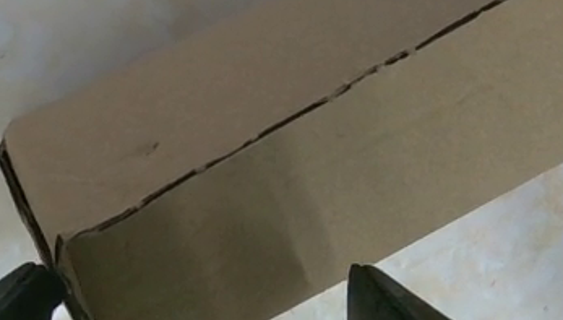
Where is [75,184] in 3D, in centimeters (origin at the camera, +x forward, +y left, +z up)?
(14.5, 4.4, -0.5)

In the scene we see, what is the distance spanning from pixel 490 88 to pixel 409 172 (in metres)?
0.027

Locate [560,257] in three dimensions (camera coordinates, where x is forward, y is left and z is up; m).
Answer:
(0.420, -0.158, -0.056)

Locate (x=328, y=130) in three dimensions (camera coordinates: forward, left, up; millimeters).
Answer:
(152, -9, 6)

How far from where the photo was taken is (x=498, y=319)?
1.329ft

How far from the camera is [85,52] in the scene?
320 millimetres

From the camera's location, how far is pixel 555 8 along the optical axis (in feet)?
0.557

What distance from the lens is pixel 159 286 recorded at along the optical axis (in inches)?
5.55

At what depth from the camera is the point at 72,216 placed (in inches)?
5.42

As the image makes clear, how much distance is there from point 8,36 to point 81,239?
0.206 m

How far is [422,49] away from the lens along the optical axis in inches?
6.18

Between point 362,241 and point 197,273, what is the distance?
0.131 ft

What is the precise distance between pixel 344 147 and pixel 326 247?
23 millimetres

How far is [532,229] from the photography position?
1.352 ft

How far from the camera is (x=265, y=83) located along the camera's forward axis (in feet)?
0.528

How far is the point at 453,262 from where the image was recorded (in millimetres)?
394

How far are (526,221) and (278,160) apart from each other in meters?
0.298
